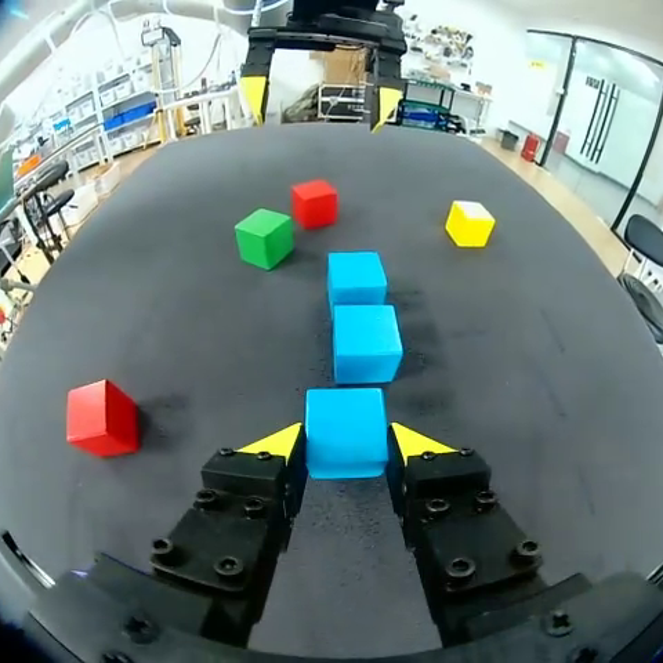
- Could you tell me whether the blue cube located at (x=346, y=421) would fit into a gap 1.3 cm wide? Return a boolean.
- false
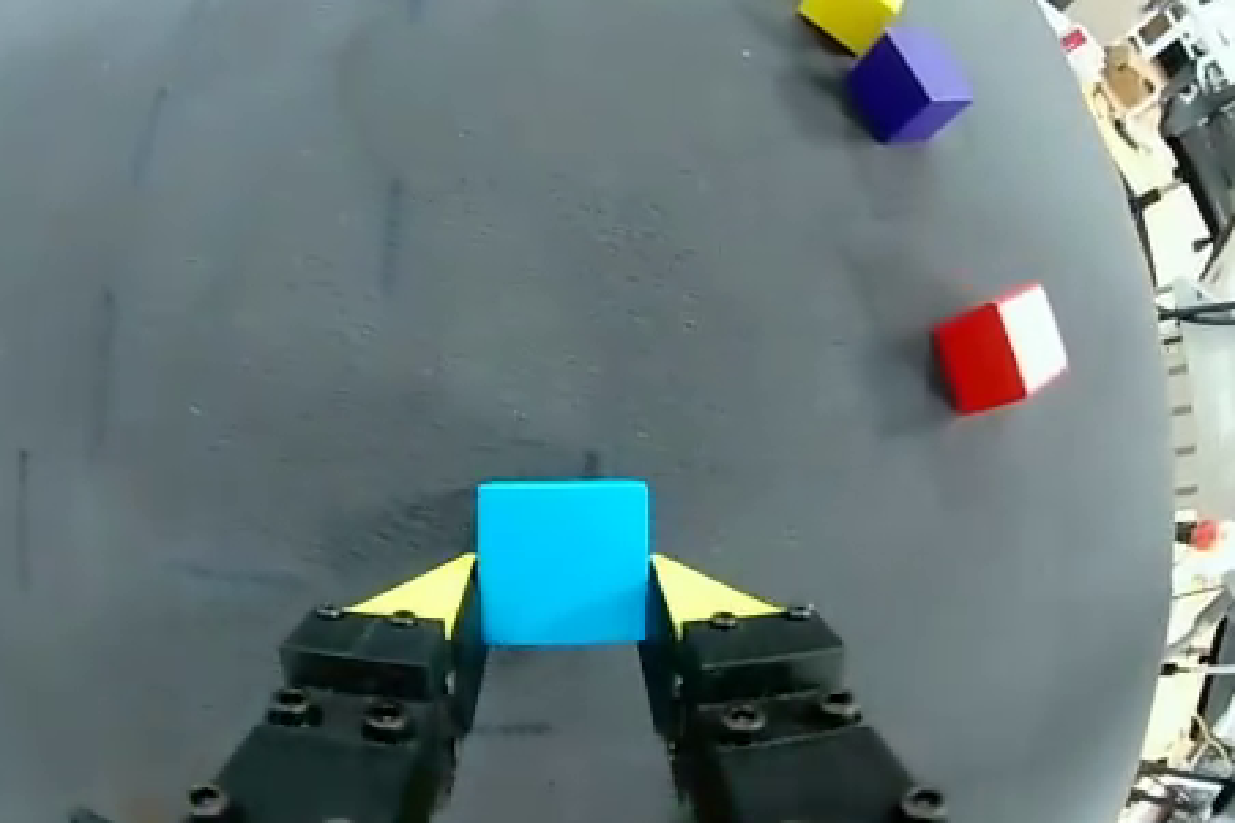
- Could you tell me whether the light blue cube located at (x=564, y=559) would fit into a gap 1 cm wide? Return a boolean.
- false
